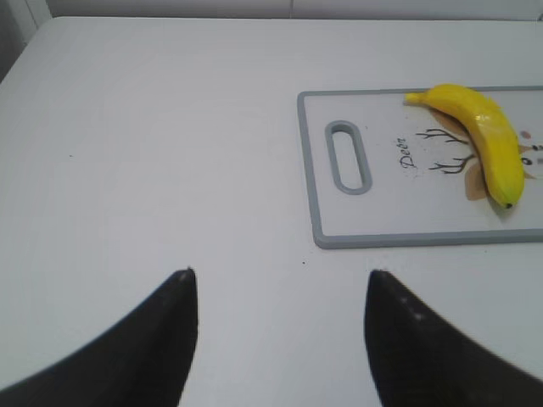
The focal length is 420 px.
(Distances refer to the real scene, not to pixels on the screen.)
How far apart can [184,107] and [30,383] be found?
478 millimetres

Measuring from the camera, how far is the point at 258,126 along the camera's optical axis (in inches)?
19.56

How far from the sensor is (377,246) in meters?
0.392

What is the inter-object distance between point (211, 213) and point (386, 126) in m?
0.229

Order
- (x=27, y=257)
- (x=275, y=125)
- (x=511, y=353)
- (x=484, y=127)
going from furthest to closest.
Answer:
(x=275, y=125) → (x=484, y=127) → (x=27, y=257) → (x=511, y=353)

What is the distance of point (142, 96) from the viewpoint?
1.742ft

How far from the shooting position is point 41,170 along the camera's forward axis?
44.9 centimetres

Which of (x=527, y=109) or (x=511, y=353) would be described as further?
(x=527, y=109)

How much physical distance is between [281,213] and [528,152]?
0.288 metres

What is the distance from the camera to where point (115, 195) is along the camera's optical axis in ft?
1.407

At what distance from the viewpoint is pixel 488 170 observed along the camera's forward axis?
0.419 meters

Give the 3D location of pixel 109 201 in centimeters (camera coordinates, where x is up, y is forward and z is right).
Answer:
(-1.0, 42.3, -16.7)

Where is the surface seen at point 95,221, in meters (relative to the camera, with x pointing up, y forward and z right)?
(-0.029, 0.408, -0.174)

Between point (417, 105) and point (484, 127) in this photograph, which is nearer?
point (484, 127)

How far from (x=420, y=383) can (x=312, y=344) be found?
0.268m

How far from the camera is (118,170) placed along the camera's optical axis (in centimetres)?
45.1

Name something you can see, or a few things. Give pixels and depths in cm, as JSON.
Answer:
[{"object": "board", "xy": [316, 195], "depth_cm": 42.8}]

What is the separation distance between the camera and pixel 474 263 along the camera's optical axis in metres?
0.384
